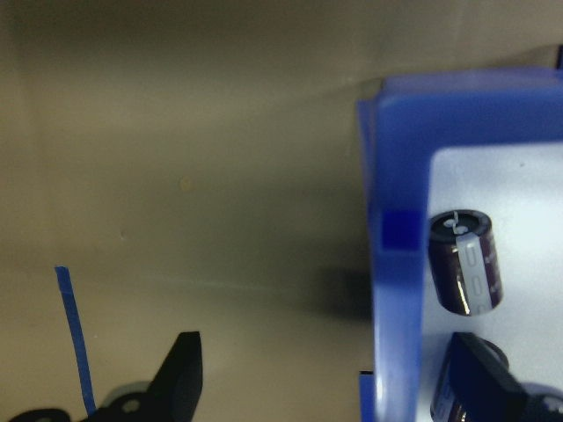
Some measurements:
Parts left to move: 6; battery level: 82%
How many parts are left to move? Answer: There are 6 parts left to move.
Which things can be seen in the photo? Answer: A blue-rimmed container, dark cylindrical parts with pale stripes, strips of blue tape, a tan surface and black gripper fingers.
Pick the nearer of the cylinder seen at (x=465, y=264) and point (x=281, y=324). Answer: The cylinder seen at (x=465, y=264).
For this photo, is point (x=246, y=207) or point (x=471, y=59) closer to the camera? Answer: Point (x=471, y=59).
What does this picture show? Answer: A close view from a gripper over a tan surface, with a blue-rimmed, white-bottomed container on the right holding dark cylindrical parts.
